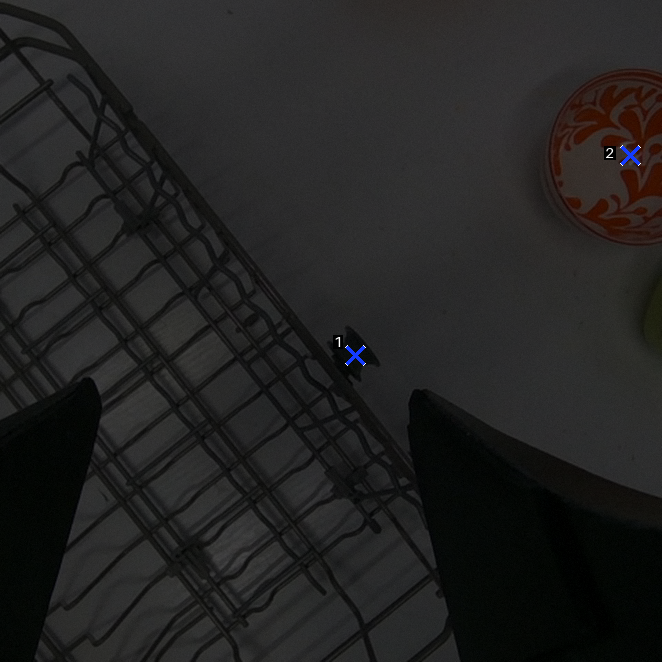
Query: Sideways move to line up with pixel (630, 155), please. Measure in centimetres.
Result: right by 25.9
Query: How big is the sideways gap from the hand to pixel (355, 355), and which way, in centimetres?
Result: right by 4.9
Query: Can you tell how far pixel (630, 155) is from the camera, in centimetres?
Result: 38.3
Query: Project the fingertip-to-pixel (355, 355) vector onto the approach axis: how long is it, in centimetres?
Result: 9.8
